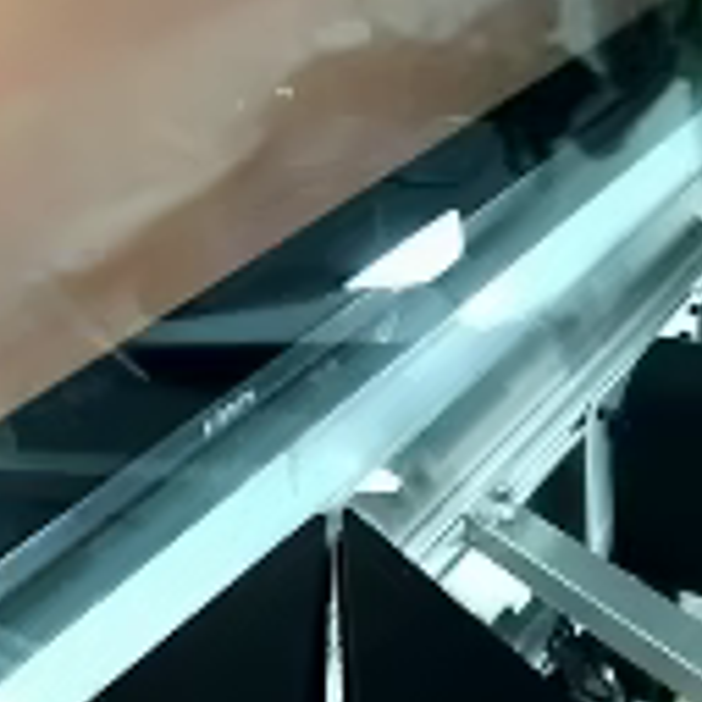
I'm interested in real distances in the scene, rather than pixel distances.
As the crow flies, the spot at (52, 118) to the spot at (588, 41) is 35.6 cm.
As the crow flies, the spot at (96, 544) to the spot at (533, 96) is 31.7 cm.
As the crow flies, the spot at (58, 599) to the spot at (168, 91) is 16.7 cm.
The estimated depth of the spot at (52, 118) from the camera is 38.6 cm.
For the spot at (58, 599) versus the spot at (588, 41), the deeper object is the spot at (588, 41).
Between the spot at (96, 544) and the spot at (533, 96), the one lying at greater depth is the spot at (533, 96).
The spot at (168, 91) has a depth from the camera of 42.4 cm.
